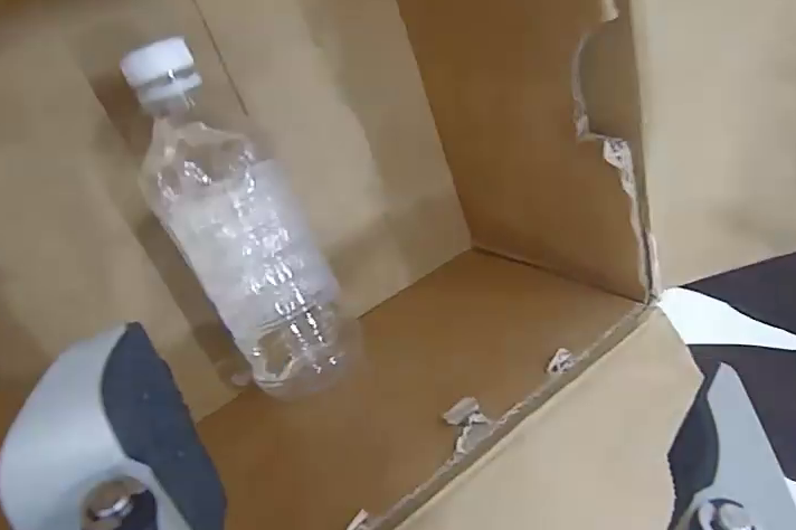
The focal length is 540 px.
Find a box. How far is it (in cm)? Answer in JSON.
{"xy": [559, 31], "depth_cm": 23.8}
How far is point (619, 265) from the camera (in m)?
0.288
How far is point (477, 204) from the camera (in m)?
0.367
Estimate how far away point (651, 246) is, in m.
0.271
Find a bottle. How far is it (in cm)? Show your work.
Location: (221, 196)
Edges: (133, 52), (330, 380)
Size in the image = sqrt((330 - 133)**2 + (380 - 52)**2) = 383 px
Physical size ~ 18.4 cm
Distance = focal length * physical size / size in the image = 540 * 18.4 / 383 = 25.9 cm
